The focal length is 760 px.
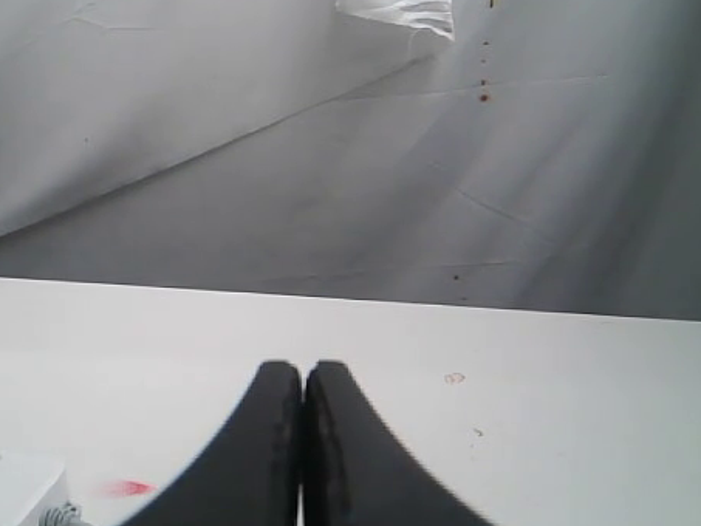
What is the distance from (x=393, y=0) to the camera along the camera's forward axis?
0.900m

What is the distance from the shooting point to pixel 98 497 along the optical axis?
0.458 metres

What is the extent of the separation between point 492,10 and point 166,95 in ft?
1.453

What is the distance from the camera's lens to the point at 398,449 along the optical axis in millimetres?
91

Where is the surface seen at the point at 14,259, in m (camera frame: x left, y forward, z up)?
(0.499, 1.107, 0.005)

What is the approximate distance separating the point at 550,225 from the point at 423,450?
0.646 metres

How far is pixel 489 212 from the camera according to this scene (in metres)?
1.086

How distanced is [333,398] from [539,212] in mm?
1024

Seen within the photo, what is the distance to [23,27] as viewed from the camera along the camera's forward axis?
98.2 cm

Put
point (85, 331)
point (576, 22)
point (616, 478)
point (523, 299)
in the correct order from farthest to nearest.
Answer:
point (523, 299)
point (576, 22)
point (85, 331)
point (616, 478)

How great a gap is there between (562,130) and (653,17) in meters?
0.173

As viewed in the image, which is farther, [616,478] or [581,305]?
[581,305]

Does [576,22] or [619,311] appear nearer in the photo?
[576,22]

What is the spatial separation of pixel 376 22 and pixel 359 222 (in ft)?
0.899

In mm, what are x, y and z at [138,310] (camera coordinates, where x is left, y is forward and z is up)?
(197, 700, -44)

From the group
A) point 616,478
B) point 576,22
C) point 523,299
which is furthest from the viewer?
point 523,299

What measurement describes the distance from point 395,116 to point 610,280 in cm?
39.2

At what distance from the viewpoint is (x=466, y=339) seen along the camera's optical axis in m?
0.671

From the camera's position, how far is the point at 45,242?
3.596ft

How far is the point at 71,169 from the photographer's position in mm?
1053

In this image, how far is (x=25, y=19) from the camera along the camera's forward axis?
979mm

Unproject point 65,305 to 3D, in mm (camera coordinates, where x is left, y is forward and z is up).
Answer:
(268, 704, -40)

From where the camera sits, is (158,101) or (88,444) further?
(158,101)
